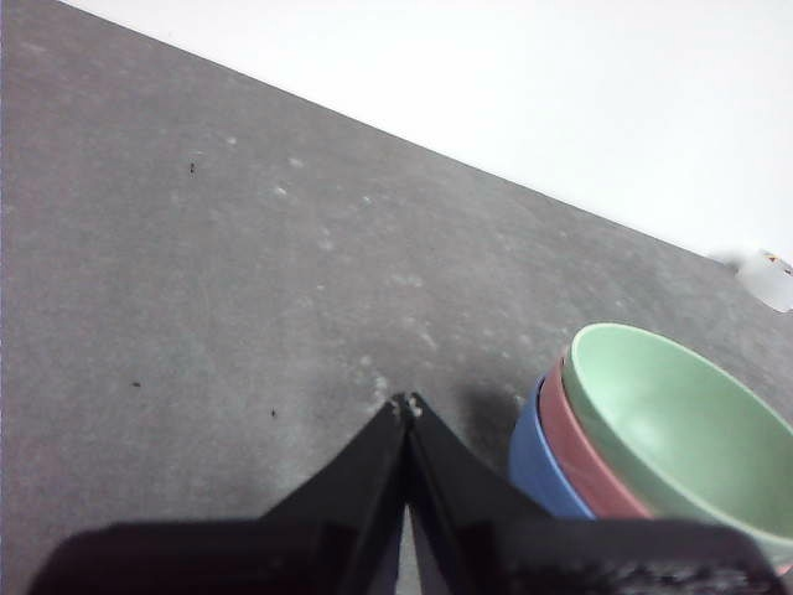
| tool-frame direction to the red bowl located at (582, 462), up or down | down |
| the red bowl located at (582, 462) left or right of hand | right |
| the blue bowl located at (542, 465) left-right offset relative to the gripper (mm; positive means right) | 71 |
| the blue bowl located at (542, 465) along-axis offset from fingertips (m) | 0.130 |
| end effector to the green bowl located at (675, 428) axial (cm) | 20.6 |
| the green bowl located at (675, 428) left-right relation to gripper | right |
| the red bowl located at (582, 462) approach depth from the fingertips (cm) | 11.0 |
